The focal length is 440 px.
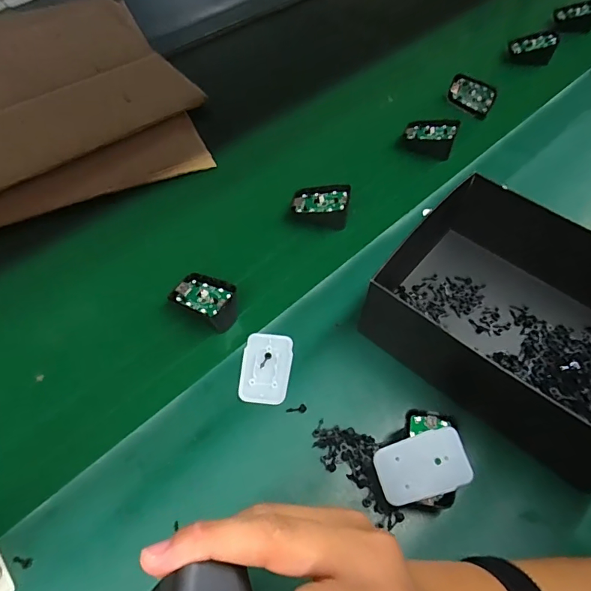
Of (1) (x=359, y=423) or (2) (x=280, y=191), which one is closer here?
(1) (x=359, y=423)

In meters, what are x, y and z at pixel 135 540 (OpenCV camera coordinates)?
(-0.120, 0.184, 0.331)

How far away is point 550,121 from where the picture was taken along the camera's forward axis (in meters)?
0.630

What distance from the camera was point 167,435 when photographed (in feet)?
1.230

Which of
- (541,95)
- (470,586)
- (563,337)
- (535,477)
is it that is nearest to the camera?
(470,586)

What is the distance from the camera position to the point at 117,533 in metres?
0.335

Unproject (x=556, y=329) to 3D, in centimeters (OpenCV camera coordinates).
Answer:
(25.8, 3.4, 43.6)

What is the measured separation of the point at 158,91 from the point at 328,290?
0.407 m

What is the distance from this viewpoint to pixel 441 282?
0.465m

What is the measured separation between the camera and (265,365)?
16.12 inches

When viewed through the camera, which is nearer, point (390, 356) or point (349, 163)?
point (390, 356)

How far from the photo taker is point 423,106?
25.59 inches

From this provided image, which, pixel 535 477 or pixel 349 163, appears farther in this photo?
pixel 349 163

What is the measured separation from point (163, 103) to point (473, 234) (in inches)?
18.04

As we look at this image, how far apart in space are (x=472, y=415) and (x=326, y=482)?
141mm

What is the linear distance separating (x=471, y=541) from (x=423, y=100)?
0.583 m

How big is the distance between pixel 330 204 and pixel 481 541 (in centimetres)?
35.2

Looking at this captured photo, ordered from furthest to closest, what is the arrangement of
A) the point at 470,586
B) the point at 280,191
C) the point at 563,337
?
the point at 280,191 > the point at 563,337 > the point at 470,586

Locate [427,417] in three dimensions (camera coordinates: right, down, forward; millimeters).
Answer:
(107, 98, 355)

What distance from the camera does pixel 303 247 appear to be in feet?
1.646

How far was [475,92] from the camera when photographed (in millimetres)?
639

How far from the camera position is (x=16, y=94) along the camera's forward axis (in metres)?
0.683

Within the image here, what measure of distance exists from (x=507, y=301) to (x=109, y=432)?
1.324 ft
